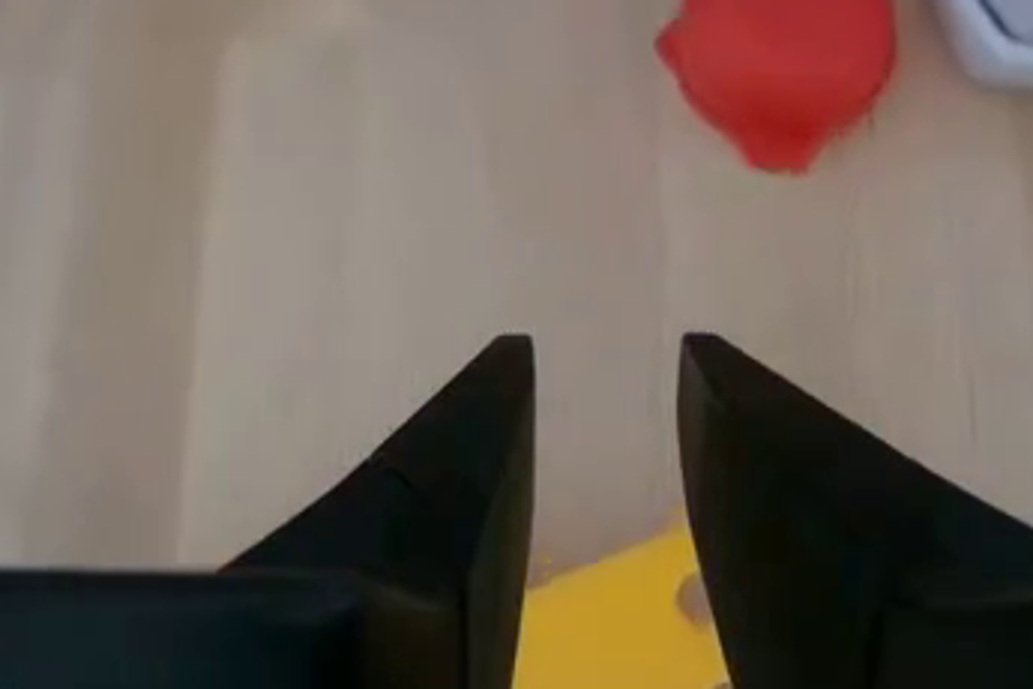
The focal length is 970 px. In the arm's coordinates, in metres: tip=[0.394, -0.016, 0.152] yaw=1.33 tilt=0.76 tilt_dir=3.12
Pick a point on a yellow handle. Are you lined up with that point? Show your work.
Yellow handle: pixel (615, 618)
Going straight down, the gripper lands at: (674, 502)
Gap right in the picture ~ -0.010 m
Gap up in the picture ~ -0.027 m
Picture right, in the arm's axes = (cos(yaw), sin(yaw)) = (cos(1.33), sin(1.33)) = (0.238, 0.971)
Picture up, in the arm's axes = (-sin(yaw), cos(yaw)) = (-0.971, 0.238)
Move = gap right * picture right + gap up * picture up = -0.010 * (0.238, 0.971) + (-0.027) * (-0.971, 0.238) = (0.024, -0.016) m
New position = tip + move = (0.394, -0.016) + (0.024, -0.016) = (0.418, -0.032) m
Length of the move = sqrt(0.024**2 + (-0.016)**2) = 0.029 m
Lined up (within 0.02 m)? 0.029 >= 0.02, so no
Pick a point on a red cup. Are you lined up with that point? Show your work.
Red cup: pixel (774, 34)
Going straight down, the gripper lands at: (674, 502)
Gap right in the picture ~ 0.035 m
Gap up in the picture ~ 0.112 m
Picture right, in the arm's axes = (cos(yaw), sin(yaw)) = (cos(1.33), sin(1.33)) = (0.238, 0.971)
Picture up, in the arm's axes = (-sin(yaw), cos(yaw)) = (-0.971, 0.238)
Move = gap right * picture right + gap up * picture up = 0.035 * (0.238, 0.971) + 0.112 * (-0.971, 0.238) = (-0.100, 0.061) m
New position = tip + move = (0.394, -0.016) + (-0.100, 0.061) = (0.294, 0.045) m
Length of the move = sqrt((-0.100)**2 + 0.061**2) = 0.117 m
Lined up (within 0.02 m)? 0.117 >= 0.02, so no
